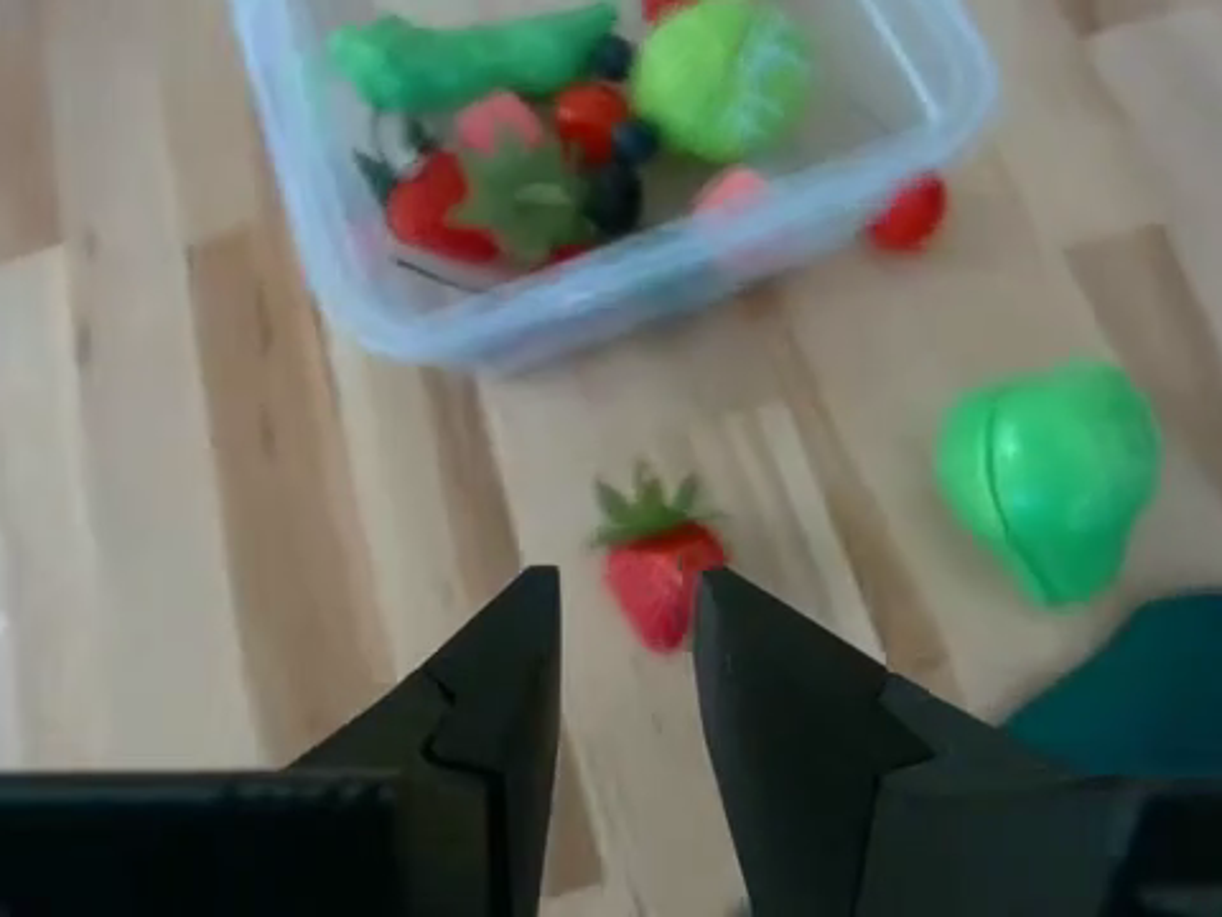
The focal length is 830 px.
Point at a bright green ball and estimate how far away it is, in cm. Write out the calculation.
Position in the image: (721, 72)
Edge pixels: (632, 81), (808, 81)
Span in pixels = 808 - 632 = 176 px
True span: about 5.0 cm
Depth = focal length * true span / span in pixels = 830 * 5.0 / 176 = 23.6 cm
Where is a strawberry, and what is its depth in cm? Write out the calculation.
Position in the image: (658, 543)
Edge pixels: (604, 579), (713, 535)
Span in pixels = sqrt((713 - 604)^2 + (579 - 535)^2) = 118 px
True span: about 3.2 cm
Depth = focal length * true span / span in pixels = 830 * 3.2 / 118 = 22.5 cm
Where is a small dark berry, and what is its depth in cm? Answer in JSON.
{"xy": [637, 141], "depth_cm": 24.2}
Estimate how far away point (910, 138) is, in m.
0.19
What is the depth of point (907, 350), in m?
0.24
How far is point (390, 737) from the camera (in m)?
0.06
